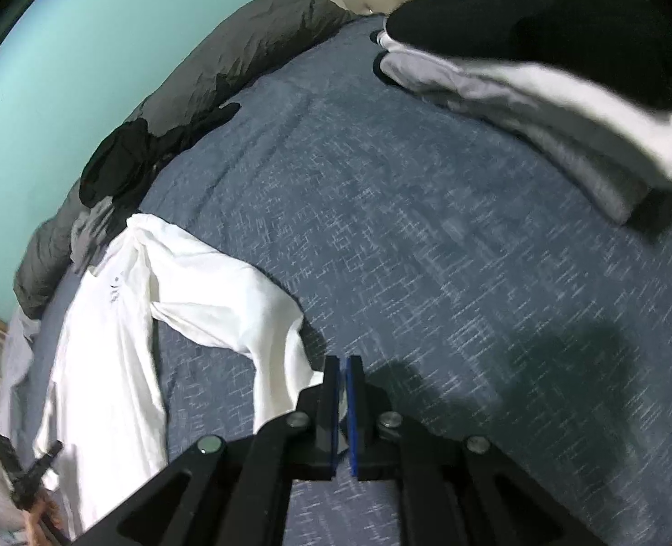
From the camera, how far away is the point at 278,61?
0.677m

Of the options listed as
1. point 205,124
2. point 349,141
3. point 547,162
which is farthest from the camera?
point 205,124

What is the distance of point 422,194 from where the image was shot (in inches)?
7.92

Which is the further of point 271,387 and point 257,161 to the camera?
point 257,161

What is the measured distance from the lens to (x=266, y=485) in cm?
4.8

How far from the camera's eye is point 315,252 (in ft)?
0.734

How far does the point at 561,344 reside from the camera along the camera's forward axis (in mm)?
103

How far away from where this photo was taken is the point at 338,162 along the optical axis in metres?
0.277

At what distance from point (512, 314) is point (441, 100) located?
9.23 inches

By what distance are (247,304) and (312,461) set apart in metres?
0.152

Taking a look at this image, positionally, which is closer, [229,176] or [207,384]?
[207,384]

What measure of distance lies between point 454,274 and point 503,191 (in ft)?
0.247

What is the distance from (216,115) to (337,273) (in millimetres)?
646

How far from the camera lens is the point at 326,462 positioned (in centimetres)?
6.2

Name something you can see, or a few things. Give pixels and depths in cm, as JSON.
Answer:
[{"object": "bedspread", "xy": [432, 276], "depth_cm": 16.2}]

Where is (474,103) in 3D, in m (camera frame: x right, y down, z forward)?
(0.118, -0.151, 0.191)

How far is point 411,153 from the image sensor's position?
0.232 metres

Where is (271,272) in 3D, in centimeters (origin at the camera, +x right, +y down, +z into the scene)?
(-5.5, -0.1, 23.8)
